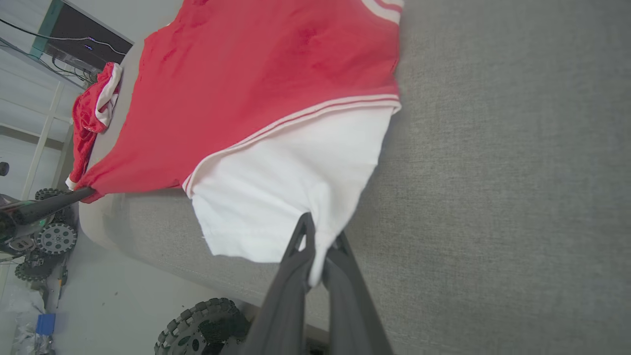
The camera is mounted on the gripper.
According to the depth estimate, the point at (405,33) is 15.7 centimetres from the camera.
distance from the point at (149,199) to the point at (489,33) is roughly 37.2 centimetres
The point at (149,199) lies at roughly 31.1 centimetres from the camera.
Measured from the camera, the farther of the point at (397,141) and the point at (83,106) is the point at (83,106).
